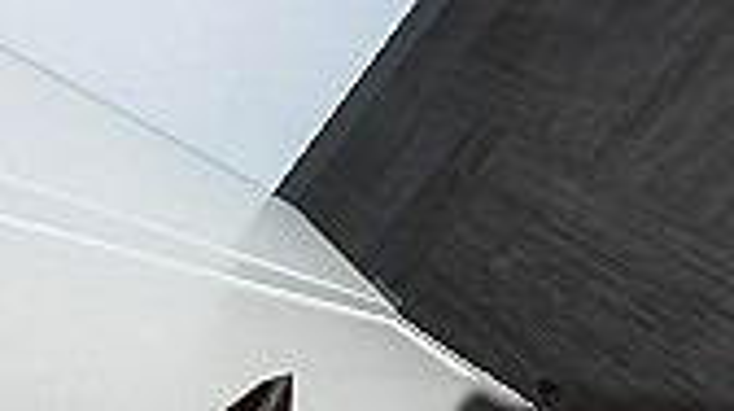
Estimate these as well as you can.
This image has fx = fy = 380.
**Question:** What's nearer the camera in this picture, the point at (727, 360) or the point at (526, 229)?
A. the point at (526, 229)
B. the point at (727, 360)
**Answer:** B.

**Question:** What's nearer the camera in this picture, the point at (80, 194) or the point at (382, 32)?
A. the point at (382, 32)
B. the point at (80, 194)
**Answer:** B.

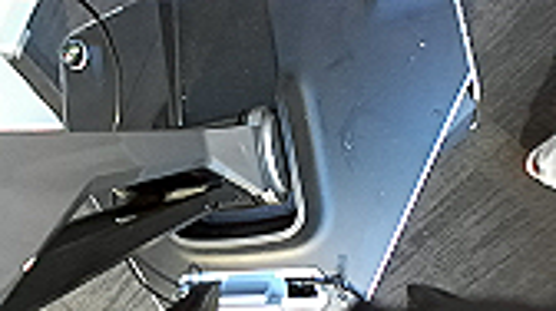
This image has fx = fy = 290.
**Question:** What's nearer the camera in this picture, the point at (332, 31) or the point at (524, 71)?
A. the point at (524, 71)
B. the point at (332, 31)
**Answer:** B.

**Question:** What's nearer the camera in this picture, the point at (282, 61) or the point at (514, 200)?
A. the point at (514, 200)
B. the point at (282, 61)
**Answer:** B.

